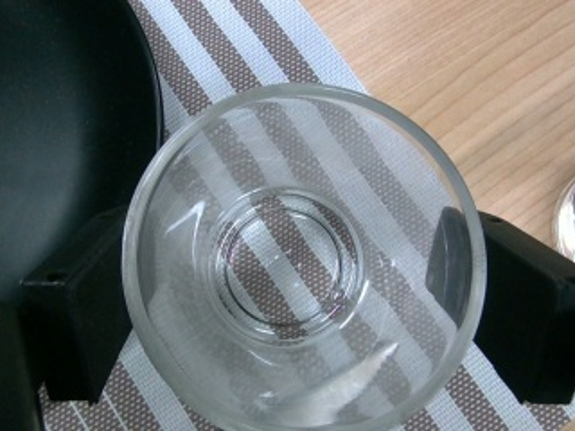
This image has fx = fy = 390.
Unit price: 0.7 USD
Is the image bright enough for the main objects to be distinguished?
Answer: Yes, the lighting is sufficient for the main objects to be seen clearly.
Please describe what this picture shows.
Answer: The picture shows a clear glass bowl between two black gripper fingers, above a striped grey and white mat on a wooden surface, with a round black dish at the left.
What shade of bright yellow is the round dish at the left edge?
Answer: The round dish at the left edge is not yellow; it is black.
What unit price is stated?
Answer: The stated unit price is 0.7 USD.
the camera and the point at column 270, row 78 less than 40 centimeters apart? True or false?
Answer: True.
